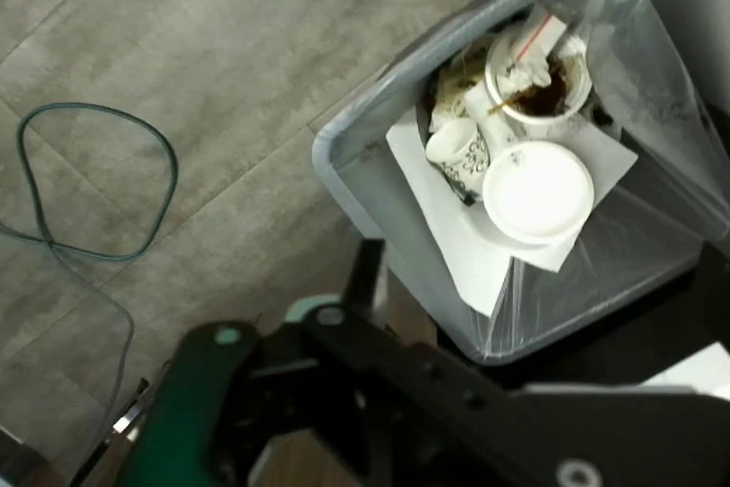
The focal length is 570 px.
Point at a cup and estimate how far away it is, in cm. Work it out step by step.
Pixel: (457, 153)
Edge pixels: (440, 128), (483, 179)
Apparent size = sqrt((483 - 440)**2 + (179 - 128)**2) = 67 px
Physical size ~ 9.9 cm
Distance = focal length * physical size / apparent size = 570 * 9.9 / 67 = 84.2 cm
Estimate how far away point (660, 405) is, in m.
0.093
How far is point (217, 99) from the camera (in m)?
1.168
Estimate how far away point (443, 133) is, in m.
0.848
